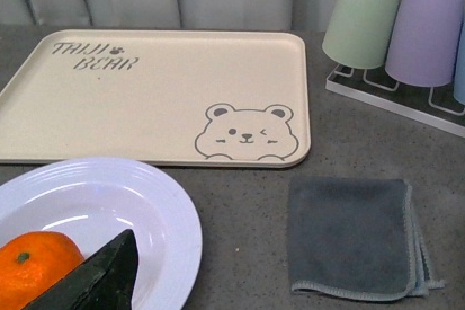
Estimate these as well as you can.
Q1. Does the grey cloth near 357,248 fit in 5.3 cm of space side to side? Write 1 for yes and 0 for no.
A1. 0

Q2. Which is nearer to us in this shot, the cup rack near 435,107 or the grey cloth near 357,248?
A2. the grey cloth

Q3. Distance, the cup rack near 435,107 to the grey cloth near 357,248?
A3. about 23.7 cm

